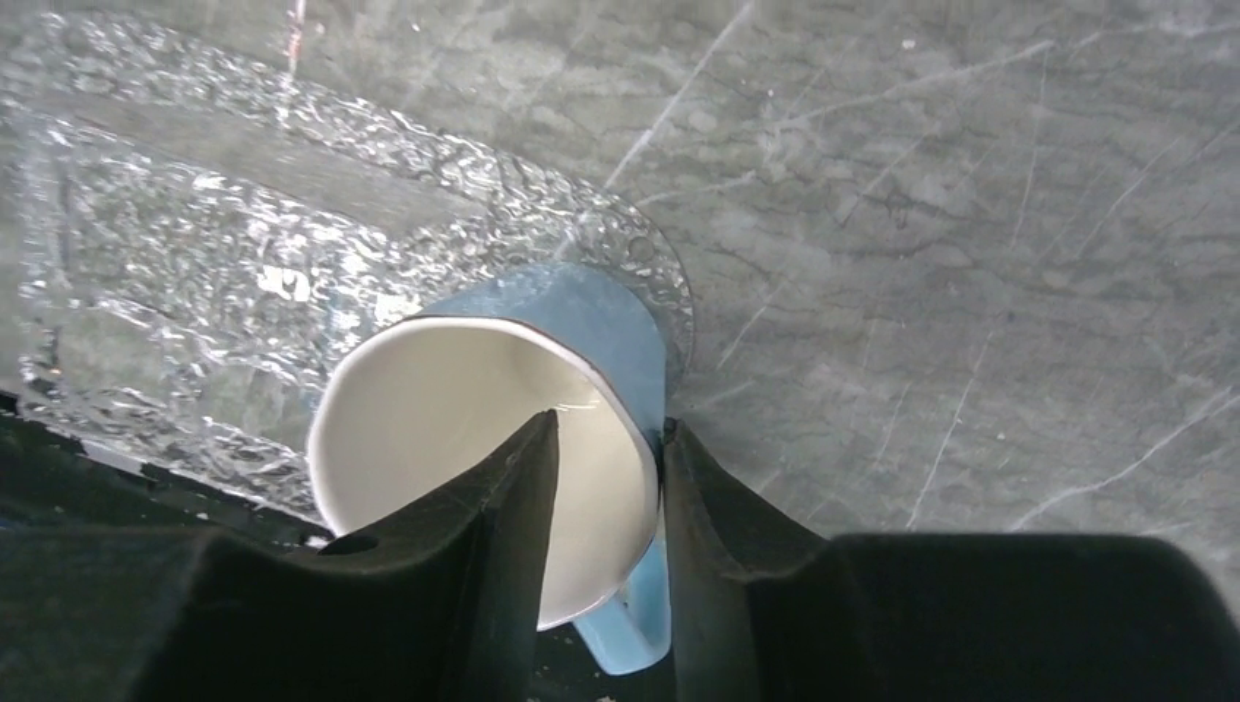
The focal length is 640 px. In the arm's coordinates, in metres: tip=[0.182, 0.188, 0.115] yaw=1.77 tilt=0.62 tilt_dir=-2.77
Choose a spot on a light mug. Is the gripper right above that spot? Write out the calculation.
Light mug: pixel (407, 438)
Going straight down, the gripper lands at: (649, 333)
Offset right in the image: about -0.056 m
Offset up in the image: about -0.011 m
Image right, in the arm's axes = (cos(yaw), sin(yaw)) = (cos(1.77), sin(1.77)) = (-0.198, 0.980)
Image up, in the arm's axes = (-sin(yaw), cos(yaw)) = (-0.980, -0.198)
Move = offset right * image right + offset up * image up = -0.056 * (-0.198, 0.980) + (-0.011) * (-0.980, -0.198) = (0.022, -0.053) m
Target = tip + move = (0.182, 0.188) + (0.022, -0.053) = (0.204, 0.135) m
Distance to move = sqrt(0.022^2 + (-0.053)^2) = 0.057 m
Lined up (within 0.02 m)? 0.057 >= 0.02, so no
